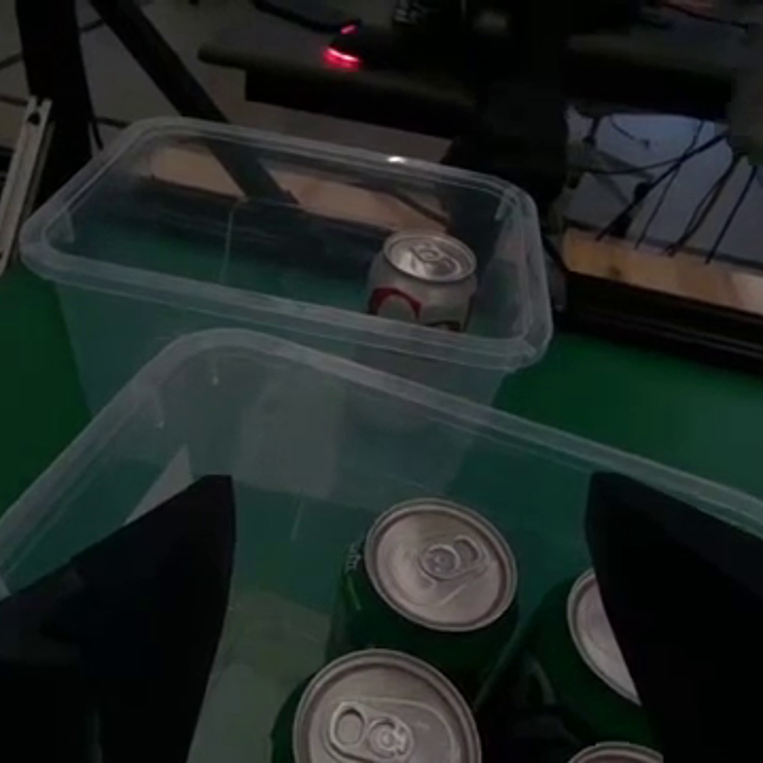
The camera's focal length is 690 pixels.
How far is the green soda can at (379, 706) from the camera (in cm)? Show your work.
Real span ≈ 5.5 cm
Edge pixels: (285, 706), (467, 706)
Span in the image = 467 − 285 = 182 px
Distance = focal length × real span ÷ span in the image = 690 × 5.5 ÷ 182 = 20.9 cm
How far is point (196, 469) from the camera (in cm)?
30.4
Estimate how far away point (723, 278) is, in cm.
67.3
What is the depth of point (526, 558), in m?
0.294
